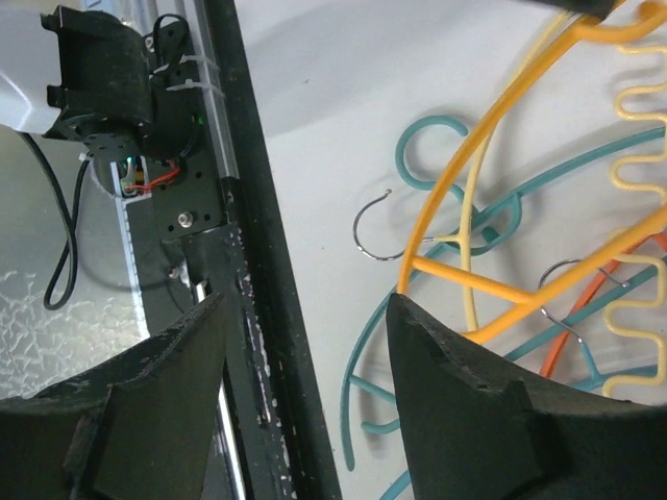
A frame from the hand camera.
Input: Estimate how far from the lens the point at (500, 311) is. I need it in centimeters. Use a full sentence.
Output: Looking through the camera, the point at (500, 311) is about 34.3 centimeters away.
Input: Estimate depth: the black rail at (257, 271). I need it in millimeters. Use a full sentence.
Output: The black rail at (257, 271) has a depth from the camera of 403 millimeters.
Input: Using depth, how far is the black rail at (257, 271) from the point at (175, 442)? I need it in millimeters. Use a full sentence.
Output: Going straight from the black rail at (257, 271) to the point at (175, 442) covers 316 millimeters.
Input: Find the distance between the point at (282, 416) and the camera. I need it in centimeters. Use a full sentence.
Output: From the viewpoint of this photo, the point at (282, 416) is 39.1 centimeters away.
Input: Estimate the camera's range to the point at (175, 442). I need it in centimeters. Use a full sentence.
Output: The point at (175, 442) is at a depth of 8.9 centimeters.
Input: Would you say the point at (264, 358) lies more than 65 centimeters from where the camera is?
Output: no
